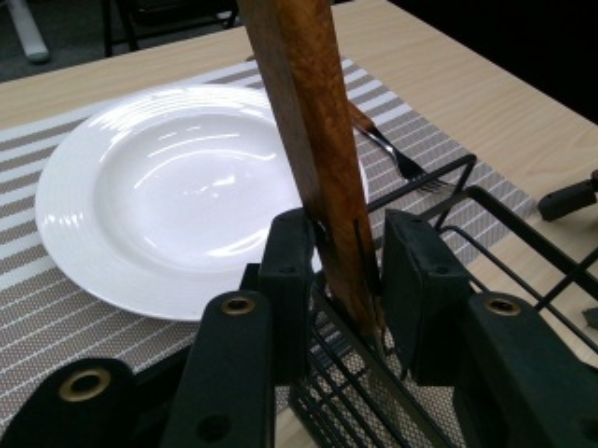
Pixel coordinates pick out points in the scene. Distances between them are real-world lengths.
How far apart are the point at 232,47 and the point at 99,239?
28.6cm

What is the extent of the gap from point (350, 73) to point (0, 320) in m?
0.37

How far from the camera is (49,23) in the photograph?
160.3cm

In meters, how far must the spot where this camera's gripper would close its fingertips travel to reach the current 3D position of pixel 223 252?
0.17

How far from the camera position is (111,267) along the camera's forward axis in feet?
0.75

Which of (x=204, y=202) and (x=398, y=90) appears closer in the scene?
(x=204, y=202)

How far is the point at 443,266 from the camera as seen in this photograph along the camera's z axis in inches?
3.04

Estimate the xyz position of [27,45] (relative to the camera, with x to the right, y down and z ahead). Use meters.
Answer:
(-0.934, -0.614, 1.420)

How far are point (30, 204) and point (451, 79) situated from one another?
0.41m

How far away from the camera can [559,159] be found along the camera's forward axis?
14.53 inches

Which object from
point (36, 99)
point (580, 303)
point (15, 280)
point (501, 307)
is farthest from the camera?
point (36, 99)

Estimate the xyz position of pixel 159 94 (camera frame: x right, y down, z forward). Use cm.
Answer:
(-10.8, -10.1, 32.0)

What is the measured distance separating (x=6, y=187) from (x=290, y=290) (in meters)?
0.30

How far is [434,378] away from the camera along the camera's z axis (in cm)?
8.0

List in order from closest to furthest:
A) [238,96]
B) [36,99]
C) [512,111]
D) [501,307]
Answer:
1. [501,307]
2. [238,96]
3. [36,99]
4. [512,111]

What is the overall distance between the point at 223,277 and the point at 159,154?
123 millimetres

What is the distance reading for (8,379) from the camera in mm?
216

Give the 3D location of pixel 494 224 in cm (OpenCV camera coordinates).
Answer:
(15.4, 0.1, 31.3)

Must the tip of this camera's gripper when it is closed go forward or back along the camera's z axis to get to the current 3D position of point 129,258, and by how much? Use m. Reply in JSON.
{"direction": "forward", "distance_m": 0.128}

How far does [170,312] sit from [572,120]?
435 mm

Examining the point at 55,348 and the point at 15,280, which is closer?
the point at 55,348

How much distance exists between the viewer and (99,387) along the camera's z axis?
0.191 ft

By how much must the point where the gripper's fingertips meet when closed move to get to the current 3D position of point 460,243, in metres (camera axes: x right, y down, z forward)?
(0.107, 0.007, 0.184)

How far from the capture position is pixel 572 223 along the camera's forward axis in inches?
12.62

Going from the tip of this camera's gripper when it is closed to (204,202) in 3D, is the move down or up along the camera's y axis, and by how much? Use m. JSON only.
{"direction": "up", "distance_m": 0.023}

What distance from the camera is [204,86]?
330 mm
